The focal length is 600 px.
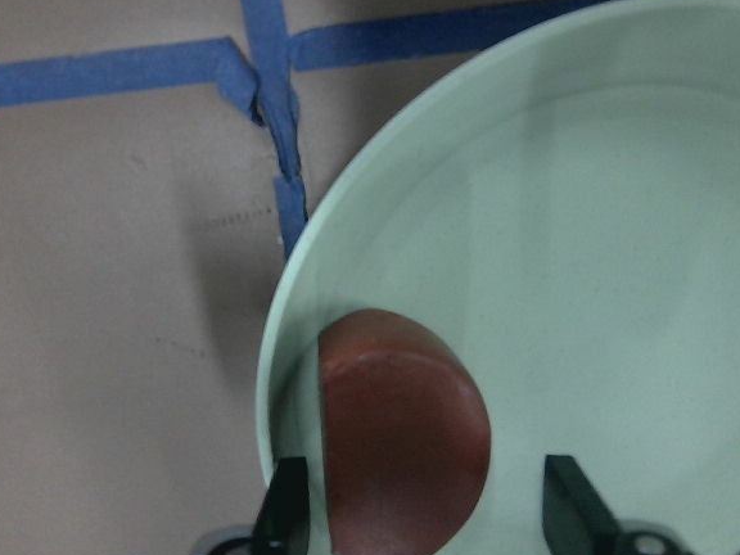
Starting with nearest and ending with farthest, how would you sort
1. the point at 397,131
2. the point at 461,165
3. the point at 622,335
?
the point at 397,131 < the point at 461,165 < the point at 622,335

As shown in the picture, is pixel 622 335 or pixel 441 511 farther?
pixel 622 335

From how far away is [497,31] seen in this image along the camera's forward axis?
148 mm

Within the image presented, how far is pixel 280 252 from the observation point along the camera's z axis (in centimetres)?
16.3

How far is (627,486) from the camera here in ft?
0.618

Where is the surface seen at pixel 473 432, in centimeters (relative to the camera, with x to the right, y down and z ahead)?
(2.4, 3.6, 13.8)

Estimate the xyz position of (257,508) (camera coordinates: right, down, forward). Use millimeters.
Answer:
(-36, 73, 189)

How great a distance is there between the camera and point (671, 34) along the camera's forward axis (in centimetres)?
12.9

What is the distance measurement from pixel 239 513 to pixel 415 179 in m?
0.120

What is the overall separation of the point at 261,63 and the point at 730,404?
0.552 feet

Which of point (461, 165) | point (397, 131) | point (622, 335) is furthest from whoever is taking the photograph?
point (622, 335)

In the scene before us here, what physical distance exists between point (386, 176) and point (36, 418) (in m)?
0.126

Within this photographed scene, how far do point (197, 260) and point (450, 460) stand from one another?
84 mm

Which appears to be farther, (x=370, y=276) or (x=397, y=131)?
(x=370, y=276)

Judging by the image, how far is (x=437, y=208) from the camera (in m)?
0.154

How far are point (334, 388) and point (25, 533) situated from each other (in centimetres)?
12.7

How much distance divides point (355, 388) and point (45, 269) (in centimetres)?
9.3

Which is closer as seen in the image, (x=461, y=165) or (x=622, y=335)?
(x=461, y=165)

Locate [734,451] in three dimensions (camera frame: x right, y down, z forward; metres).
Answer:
(0.115, 0.055, 0.186)

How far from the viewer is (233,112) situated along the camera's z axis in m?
0.151

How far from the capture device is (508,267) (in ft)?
0.534

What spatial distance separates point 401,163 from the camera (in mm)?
138

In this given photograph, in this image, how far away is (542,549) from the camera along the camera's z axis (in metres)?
0.193
